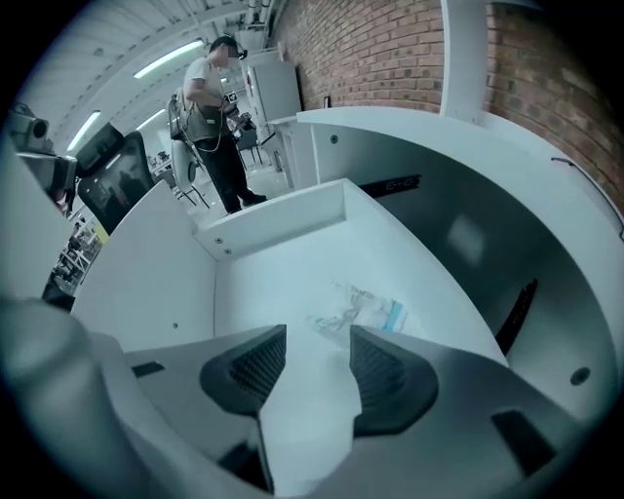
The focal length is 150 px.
Input: Is the crumpled wrapper @ [367, 310] further back in the scene than the pulled-out white drawer @ [277, 225]?
Output: no
Input: Is the spot at [260, 187] more remote from the camera than the spot at [409, 207]?
Output: yes
Input: i need the depth for the spot at [312, 354]
Output: about 0.161 meters
Input: How far away from the viewer does the spot at [399, 200] sit?
Output: about 0.348 meters
Input: Straight-line distance, the pulled-out white drawer @ [277, 225] to the spot at [312, 354]?
Output: about 0.218 meters
Input: For the spot at [375, 323] and the spot at [227, 344], whose distance to the camera is larger?
Output: the spot at [375, 323]
Input: How far does the camera sit from the spot at [411, 198]?
Output: about 0.356 meters
